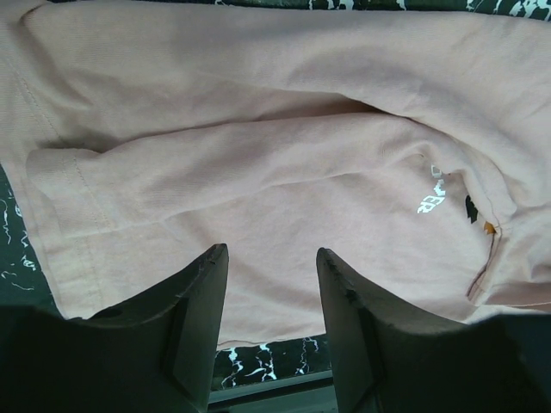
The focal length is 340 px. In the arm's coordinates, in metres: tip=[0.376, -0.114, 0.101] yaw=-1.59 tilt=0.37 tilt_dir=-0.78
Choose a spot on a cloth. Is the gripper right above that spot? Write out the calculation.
Cloth: pixel (170, 131)
Spot straight below the gripper: (246, 182)
Gap right in the image ≈ -0.039 m
Gap up in the image ≈ 0.032 m
Image right, in the arm's axes = (cos(yaw), sin(yaw)) = (cos(-1.59), sin(-1.59)) = (-0.019, -1.000)
Image up, in the arm's axes = (-sin(yaw), cos(yaw)) = (1.000, -0.019)
Move = gap right × image right + gap up × image up = -0.039 × (-0.019, -1.000) + 0.032 × (1.000, -0.019) = (0.033, 0.038) m
New position = tip + move = (0.376, -0.114) + (0.033, 0.038) = (0.409, -0.076) m
Length of the move = √(0.033² + 0.038²) = 0.050 m
Lined up (within 0.02 m)? 0.050 ≥ 0.02, so no
